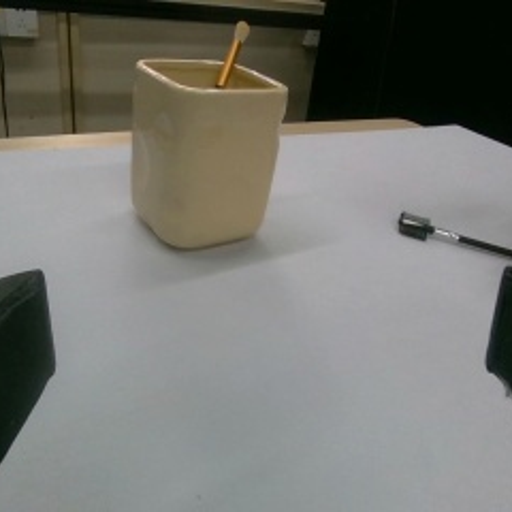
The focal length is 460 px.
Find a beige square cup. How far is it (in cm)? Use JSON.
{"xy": [205, 141], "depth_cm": 27.3}
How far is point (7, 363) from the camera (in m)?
0.075
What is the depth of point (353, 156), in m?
0.529
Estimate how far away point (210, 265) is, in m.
0.308
